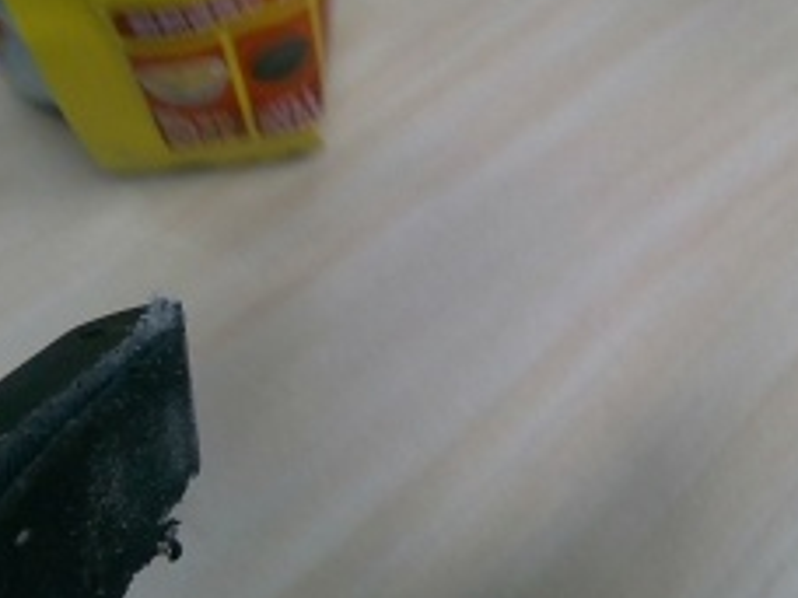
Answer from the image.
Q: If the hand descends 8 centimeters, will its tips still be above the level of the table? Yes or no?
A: no
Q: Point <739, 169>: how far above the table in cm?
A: Its height is 0.0 centimeters.
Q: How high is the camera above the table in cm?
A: The camera is at 14.1 centimeters.
